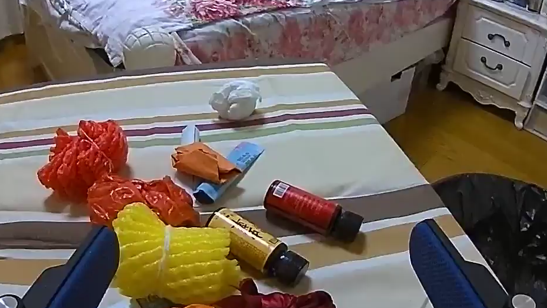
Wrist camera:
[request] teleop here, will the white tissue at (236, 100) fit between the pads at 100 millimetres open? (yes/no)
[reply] yes
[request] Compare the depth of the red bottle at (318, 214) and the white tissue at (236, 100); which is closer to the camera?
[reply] Going with the red bottle.
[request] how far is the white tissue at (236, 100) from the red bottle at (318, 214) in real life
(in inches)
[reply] Roughly 6.0 inches.
